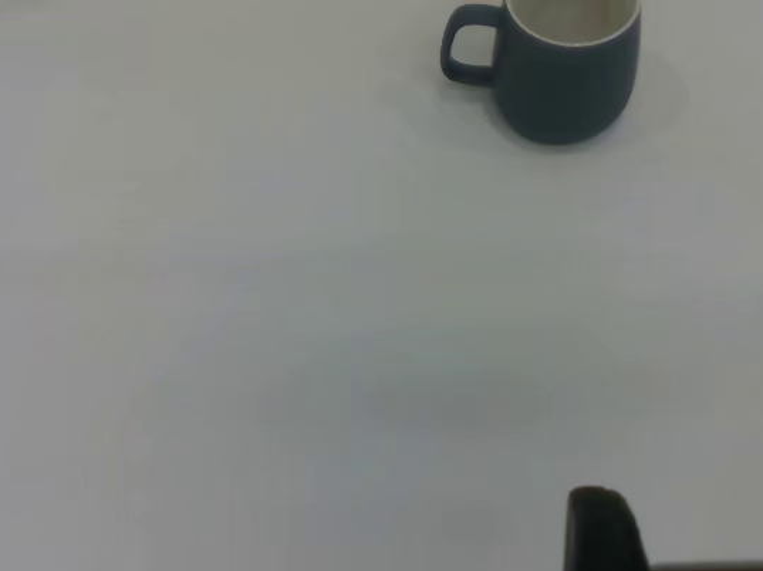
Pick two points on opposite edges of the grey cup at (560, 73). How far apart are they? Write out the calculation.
Real size: about 12.8 cm
Edge pixels: (442, 73), (635, 73)
Size in pixels = 635 - 442 = 193 px
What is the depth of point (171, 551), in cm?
46.2
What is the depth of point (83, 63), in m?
0.61
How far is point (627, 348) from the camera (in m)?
0.51
